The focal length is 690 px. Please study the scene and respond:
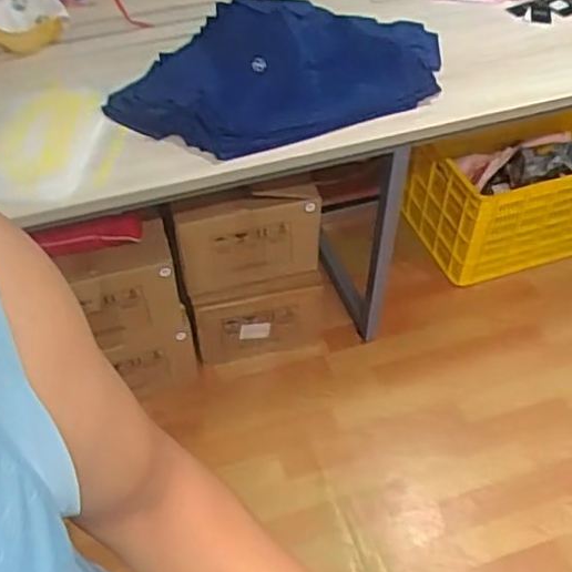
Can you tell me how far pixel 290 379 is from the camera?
6.104 ft

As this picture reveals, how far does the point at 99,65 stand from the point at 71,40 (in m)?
0.115

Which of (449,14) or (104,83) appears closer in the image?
(104,83)

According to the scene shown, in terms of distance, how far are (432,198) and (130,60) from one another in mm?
967

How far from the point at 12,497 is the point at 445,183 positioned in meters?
1.867

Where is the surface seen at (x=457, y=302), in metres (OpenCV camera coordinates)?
(0.506, 0.048, 2.045)

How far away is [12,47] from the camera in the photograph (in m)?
1.579

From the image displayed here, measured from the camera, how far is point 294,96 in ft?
4.665

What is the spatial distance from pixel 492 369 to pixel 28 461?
1.782m

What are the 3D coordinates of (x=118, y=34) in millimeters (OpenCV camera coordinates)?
(-388, -580, 1602)

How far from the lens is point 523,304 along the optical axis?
6.675 feet

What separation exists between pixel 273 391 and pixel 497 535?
64.6 cm

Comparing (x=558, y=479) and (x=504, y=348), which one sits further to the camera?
(x=504, y=348)

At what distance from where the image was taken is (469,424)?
1764 mm

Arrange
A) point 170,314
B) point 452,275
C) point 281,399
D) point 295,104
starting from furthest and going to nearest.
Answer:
point 452,275, point 281,399, point 170,314, point 295,104

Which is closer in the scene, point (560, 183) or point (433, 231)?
point (560, 183)

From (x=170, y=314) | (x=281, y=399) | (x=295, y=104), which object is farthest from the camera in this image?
(x=281, y=399)

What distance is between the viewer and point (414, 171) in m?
2.106

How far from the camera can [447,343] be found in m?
1.935

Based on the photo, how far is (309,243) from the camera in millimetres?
1708

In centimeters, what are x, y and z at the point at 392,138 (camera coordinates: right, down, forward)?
(21.2, -29.3, 137.3)

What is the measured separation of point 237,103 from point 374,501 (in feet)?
3.135

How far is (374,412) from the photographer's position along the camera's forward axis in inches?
70.85
